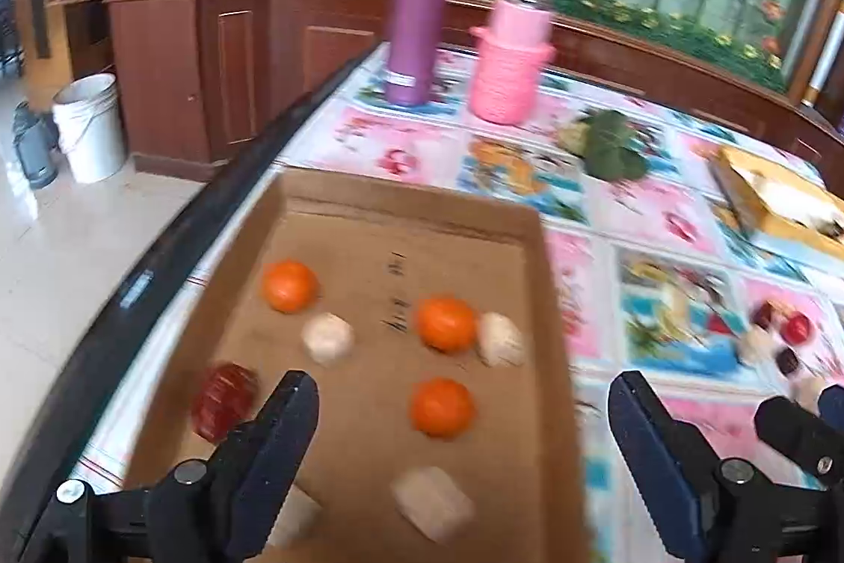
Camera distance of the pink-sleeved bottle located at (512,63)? 473 mm
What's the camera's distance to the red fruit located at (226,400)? 199 mm
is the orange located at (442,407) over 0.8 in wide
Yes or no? Yes
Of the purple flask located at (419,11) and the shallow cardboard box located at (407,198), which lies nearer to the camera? The shallow cardboard box
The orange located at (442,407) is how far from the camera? 218 mm
